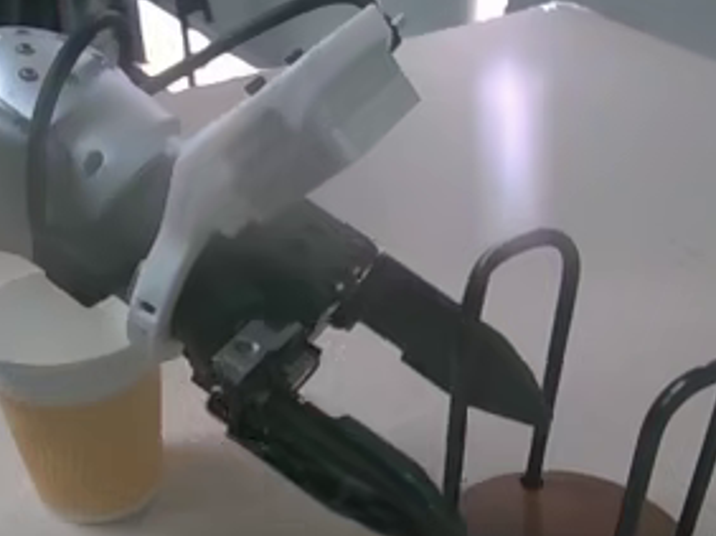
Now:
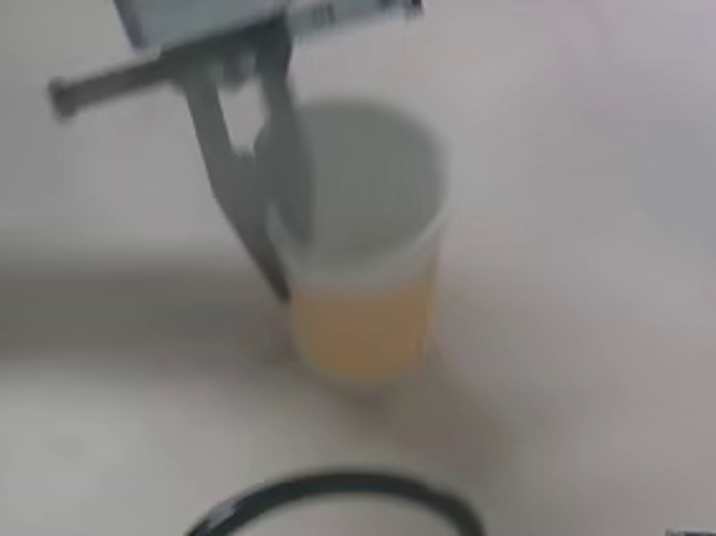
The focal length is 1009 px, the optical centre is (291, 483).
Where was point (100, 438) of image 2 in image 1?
out of view
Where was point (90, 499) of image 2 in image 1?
out of view
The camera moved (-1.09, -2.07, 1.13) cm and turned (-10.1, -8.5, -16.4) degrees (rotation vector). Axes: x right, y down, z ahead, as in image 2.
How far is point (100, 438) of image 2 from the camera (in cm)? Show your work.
In image 1: out of view, so can't triangulate
Depth by eye ≈ 37.5 cm
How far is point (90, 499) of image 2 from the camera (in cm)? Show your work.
In image 1: out of view, so can't triangulate
Depth by eye ≈ 35.8 cm
